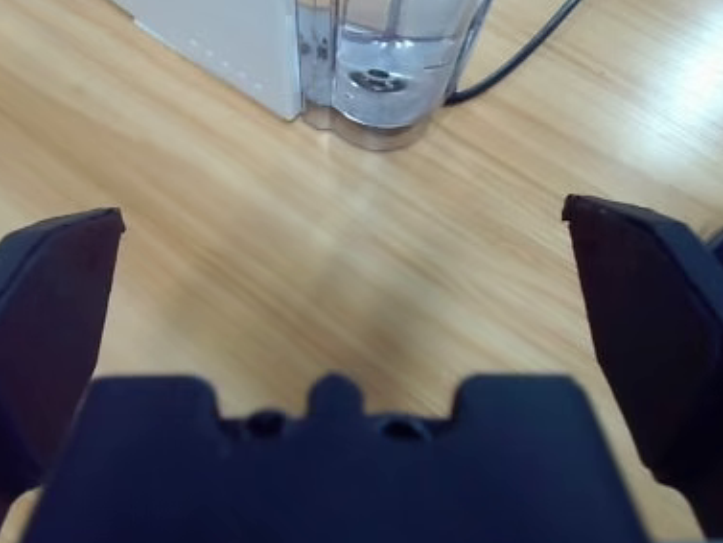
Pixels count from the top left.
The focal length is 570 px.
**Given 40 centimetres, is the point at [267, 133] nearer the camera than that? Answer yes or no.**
yes

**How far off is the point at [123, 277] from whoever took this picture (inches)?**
11.4 inches

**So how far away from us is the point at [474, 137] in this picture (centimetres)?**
33.2 centimetres

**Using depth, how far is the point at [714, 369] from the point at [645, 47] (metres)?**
0.351 metres

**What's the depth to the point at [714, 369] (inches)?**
3.1 inches

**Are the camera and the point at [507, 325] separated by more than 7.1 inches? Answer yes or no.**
yes

